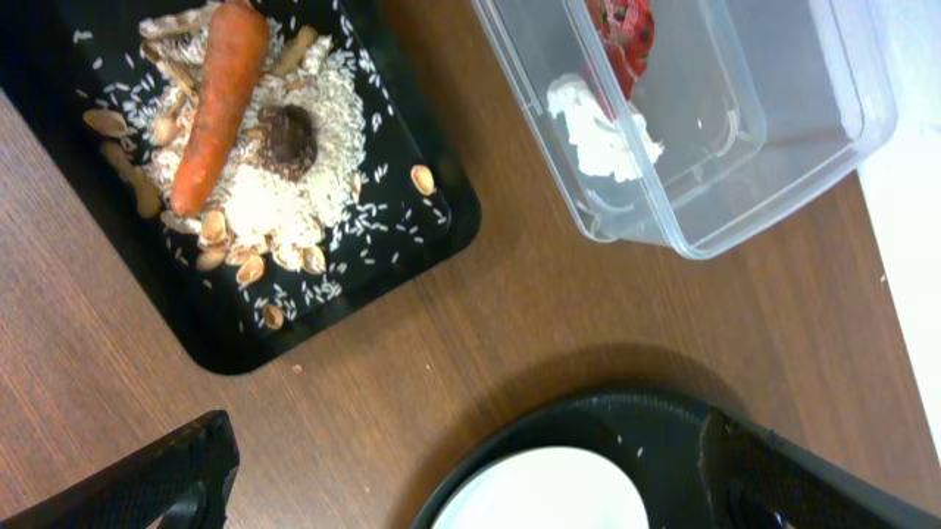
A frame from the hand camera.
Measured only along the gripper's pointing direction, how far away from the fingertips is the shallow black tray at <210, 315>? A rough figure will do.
approx. 18 centimetres
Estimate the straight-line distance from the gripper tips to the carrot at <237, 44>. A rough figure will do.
approx. 26 centimetres
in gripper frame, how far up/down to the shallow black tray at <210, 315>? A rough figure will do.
down by 8 centimetres
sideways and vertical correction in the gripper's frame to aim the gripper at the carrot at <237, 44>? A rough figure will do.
left by 13 centimetres and up by 7 centimetres
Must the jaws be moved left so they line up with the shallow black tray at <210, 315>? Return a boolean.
true
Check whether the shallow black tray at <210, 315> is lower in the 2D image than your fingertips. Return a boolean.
false
